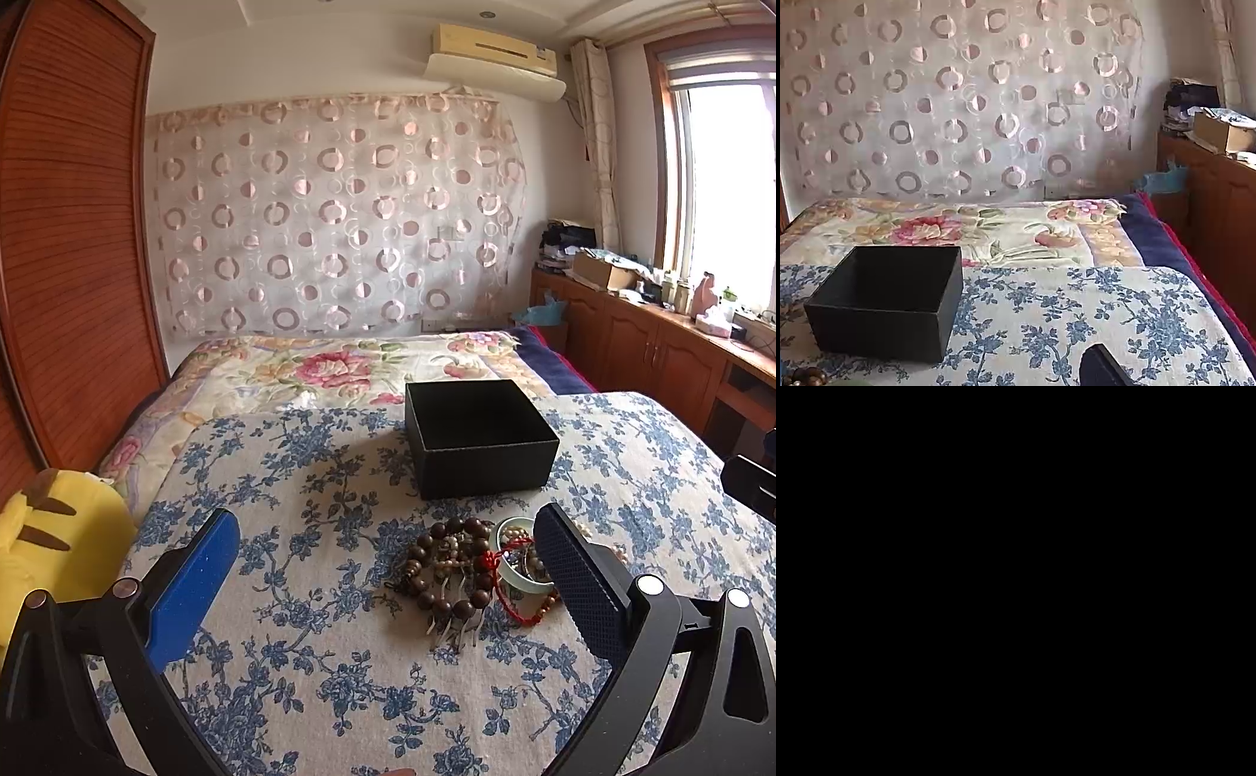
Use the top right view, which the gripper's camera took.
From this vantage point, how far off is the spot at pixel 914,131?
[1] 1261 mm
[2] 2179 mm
2
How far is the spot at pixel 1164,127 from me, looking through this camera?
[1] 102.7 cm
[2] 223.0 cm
2
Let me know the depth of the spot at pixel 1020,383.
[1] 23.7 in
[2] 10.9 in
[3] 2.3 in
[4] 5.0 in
2
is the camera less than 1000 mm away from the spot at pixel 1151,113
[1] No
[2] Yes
1
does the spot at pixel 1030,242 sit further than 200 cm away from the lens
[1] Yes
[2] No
2
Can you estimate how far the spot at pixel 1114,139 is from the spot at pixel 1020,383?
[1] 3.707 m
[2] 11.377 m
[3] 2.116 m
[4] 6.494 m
3
